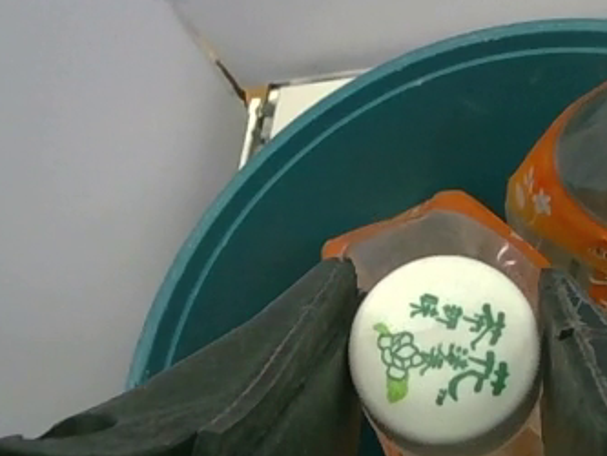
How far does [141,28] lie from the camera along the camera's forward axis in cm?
59.8

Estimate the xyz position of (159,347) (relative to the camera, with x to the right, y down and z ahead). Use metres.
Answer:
(-0.044, 0.038, 0.271)

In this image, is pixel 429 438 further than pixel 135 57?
No

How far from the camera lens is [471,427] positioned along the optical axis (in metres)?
0.11

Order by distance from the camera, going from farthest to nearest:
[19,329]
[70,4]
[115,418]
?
[70,4] > [19,329] > [115,418]

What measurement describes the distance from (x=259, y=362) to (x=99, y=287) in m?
0.46

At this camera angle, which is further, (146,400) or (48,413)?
(48,413)

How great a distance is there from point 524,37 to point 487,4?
331 mm

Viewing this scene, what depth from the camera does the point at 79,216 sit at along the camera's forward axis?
0.53 meters

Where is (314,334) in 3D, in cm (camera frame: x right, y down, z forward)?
(0.2, 1.4, 10.8)

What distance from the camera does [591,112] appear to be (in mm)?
226

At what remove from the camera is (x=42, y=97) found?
0.50m

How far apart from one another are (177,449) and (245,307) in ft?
0.77

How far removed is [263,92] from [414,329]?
61.3 cm

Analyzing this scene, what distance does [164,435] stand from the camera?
2.83 inches

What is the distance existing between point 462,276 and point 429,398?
0.02m

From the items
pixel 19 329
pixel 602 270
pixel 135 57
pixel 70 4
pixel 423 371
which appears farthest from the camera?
pixel 135 57

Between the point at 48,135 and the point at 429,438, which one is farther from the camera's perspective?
the point at 48,135

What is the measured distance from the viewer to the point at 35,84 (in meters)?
0.50

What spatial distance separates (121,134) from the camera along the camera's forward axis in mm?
570

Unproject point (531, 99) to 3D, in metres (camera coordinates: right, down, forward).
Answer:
(0.084, -0.048, 0.282)

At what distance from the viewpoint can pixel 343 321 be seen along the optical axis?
0.12 metres

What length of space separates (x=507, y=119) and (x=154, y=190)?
35.5cm
